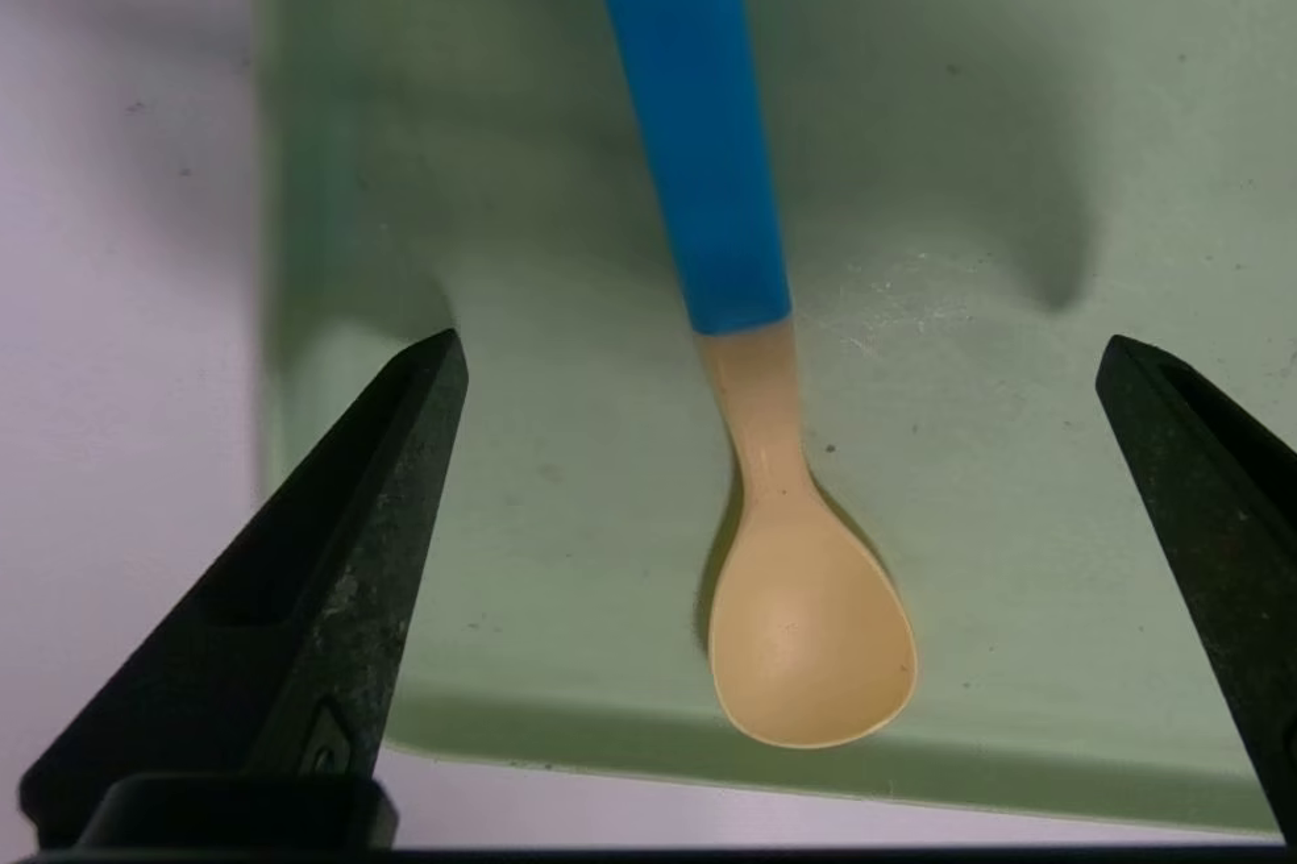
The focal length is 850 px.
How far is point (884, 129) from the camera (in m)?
0.12
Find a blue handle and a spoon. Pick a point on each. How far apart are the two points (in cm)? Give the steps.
Blue handle: at (728, 246), depth ≈ 10.9 cm
Spoon: at (810, 635), depth ≈ 17.0 cm
Difference in the image plane ≈ 7.0 cm
Depth difference = 17.0 - 10.9 = 6.1 cm
Total distance = √(difference in the image plane² + depth difference²) = √(7.0² + 6.1²) = 9.3 cm
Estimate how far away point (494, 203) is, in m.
0.12
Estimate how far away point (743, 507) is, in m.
0.15
